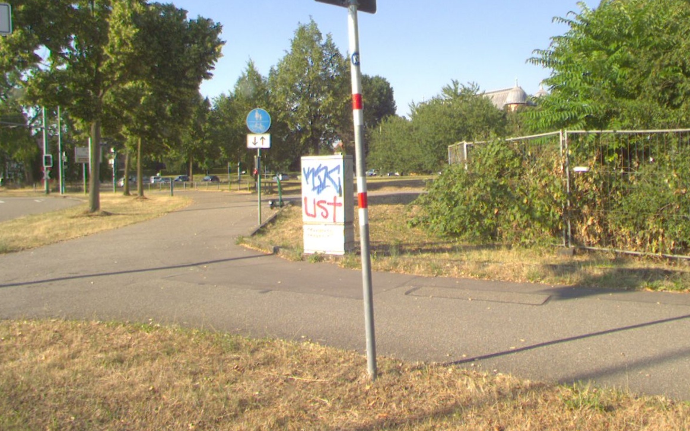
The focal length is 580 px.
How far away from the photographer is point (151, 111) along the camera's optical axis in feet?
90.7

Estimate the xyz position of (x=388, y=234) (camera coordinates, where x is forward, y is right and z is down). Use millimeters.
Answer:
(12548, 942, 392)

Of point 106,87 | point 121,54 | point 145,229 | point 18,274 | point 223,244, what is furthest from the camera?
point 106,87

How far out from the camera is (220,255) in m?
10.00

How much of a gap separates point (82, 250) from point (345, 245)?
575 cm

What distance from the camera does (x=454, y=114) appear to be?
193 ft

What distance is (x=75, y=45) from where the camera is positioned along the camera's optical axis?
18.5 meters

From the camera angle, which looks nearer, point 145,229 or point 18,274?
point 18,274

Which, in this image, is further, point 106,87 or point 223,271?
point 106,87

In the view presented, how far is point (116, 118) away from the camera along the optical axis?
21.9 meters

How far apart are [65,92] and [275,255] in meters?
11.9

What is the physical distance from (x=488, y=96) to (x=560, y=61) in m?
51.7

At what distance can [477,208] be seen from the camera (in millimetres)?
11957

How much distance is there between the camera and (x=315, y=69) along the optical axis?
29.4 m

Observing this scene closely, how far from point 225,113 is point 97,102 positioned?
24.2 meters

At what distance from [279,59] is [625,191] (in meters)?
24.6

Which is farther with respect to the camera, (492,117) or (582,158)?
(492,117)

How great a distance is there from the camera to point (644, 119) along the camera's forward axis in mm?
8331

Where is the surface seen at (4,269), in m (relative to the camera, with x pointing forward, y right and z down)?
(9.68, -5.41, 0.81)

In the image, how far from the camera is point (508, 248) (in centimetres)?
984

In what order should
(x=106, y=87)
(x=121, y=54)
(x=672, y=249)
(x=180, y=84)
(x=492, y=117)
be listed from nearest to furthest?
(x=672, y=249), (x=121, y=54), (x=180, y=84), (x=106, y=87), (x=492, y=117)

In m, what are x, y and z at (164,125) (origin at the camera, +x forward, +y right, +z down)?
(27.84, -8.52, -4.11)

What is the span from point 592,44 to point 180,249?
8.28m
